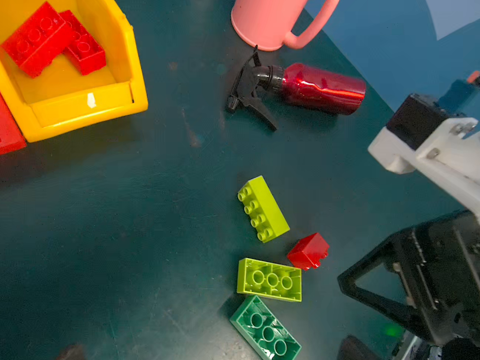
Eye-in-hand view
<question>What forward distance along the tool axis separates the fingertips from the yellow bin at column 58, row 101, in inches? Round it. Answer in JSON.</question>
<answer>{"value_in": 7}</answer>
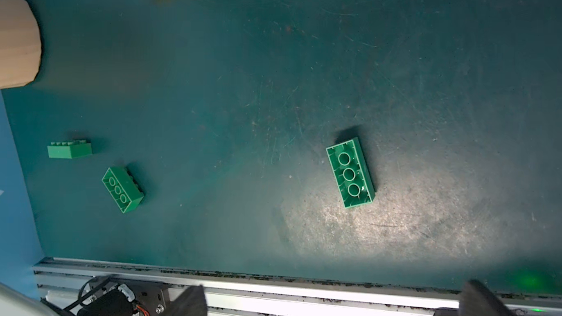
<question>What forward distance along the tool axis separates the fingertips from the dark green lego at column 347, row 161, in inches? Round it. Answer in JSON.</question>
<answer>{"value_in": 7}</answer>
